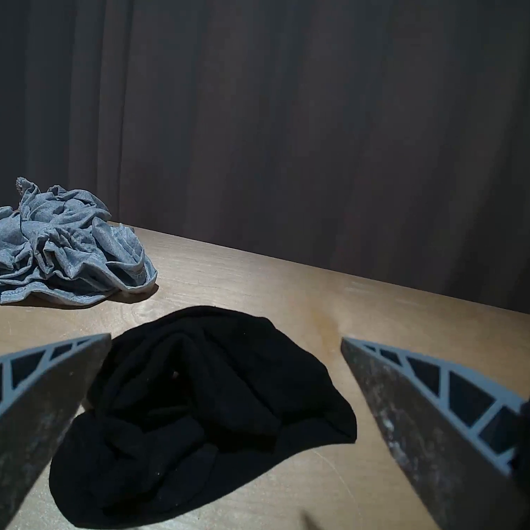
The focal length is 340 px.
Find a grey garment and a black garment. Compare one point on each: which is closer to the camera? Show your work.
Grey garment: at (52, 247), depth: about 30.4 cm
Black garment: at (205, 396), depth: about 18.8 cm
Comparison: 18.8 < 30.4
Closer: black garment
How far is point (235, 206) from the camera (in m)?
1.020
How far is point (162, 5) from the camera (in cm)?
84.3
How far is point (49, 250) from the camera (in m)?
0.304
